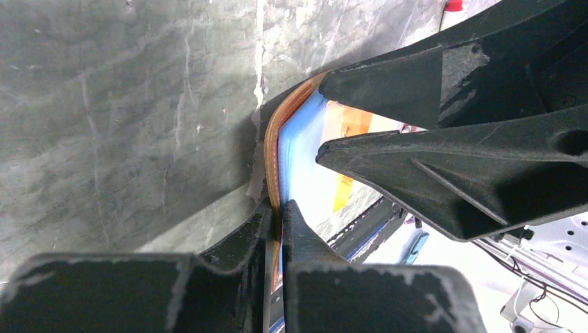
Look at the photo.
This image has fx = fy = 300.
Tell me if pixel [446, 64] is farther away than pixel [524, 124].
A: No
B: Yes
B: Yes
Hey, which is nearer the camera, pixel [380, 255] or pixel [102, 53]?
A: pixel [102, 53]
B: pixel [380, 255]
A: pixel [102, 53]
How far into the scene is pixel [177, 203], counting from the camera?
A: 0.131 metres
B: 0.613 metres
C: 0.283 metres
A: 0.131 metres
